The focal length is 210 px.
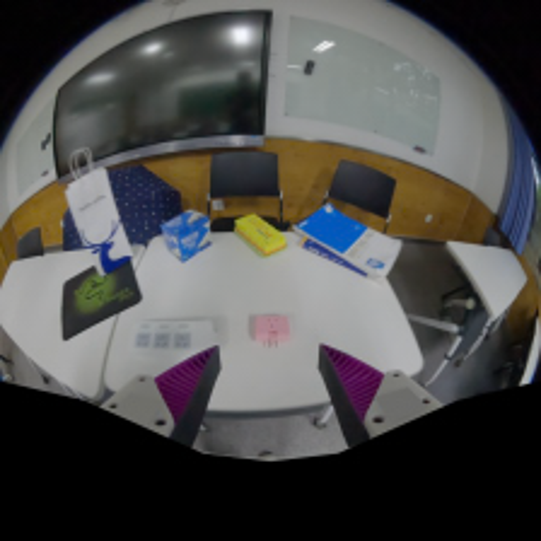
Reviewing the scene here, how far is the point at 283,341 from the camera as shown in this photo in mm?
403

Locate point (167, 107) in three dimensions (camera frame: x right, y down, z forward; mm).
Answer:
(-644, -1014, 888)

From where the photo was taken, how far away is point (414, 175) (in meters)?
1.502

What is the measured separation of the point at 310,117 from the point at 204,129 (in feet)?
2.387

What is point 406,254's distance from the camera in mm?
1968

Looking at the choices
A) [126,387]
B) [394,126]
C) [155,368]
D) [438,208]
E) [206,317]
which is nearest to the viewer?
[126,387]

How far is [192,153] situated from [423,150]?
197.8 centimetres

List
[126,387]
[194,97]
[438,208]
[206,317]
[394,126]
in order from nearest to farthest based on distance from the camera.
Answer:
[126,387] → [206,317] → [194,97] → [394,126] → [438,208]

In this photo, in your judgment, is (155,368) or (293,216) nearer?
(155,368)

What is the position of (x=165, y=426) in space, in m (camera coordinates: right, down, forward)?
(-0.045, 0.066, 0.061)

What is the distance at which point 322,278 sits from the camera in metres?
0.535

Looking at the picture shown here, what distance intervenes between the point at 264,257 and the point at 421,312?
1579 mm

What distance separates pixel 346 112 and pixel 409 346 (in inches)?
60.13

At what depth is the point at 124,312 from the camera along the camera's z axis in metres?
0.408

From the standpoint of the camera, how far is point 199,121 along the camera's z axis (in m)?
1.023

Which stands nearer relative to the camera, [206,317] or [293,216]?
[206,317]

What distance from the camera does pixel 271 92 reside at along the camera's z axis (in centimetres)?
102.3

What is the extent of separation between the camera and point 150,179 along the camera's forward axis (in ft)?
3.659

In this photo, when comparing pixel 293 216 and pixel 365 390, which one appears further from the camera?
pixel 293 216

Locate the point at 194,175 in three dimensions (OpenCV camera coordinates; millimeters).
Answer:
(-570, -706, 1395)

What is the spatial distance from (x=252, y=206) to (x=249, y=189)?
39.5 cm

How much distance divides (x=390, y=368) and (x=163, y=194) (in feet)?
4.518

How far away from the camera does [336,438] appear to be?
0.776m
